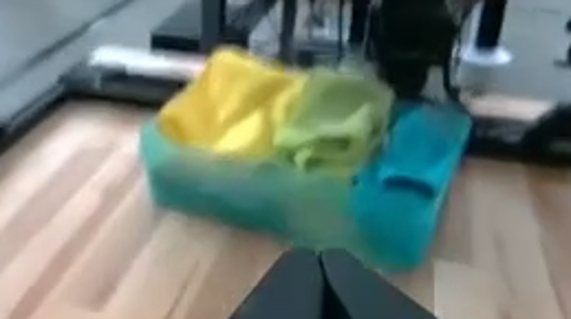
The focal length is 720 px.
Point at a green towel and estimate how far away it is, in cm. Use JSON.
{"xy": [329, 139], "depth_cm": 59.3}
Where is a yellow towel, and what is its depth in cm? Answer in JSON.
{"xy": [225, 113], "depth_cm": 65.3}
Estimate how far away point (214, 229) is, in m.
0.591
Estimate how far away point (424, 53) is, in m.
0.703
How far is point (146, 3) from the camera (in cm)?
439.8
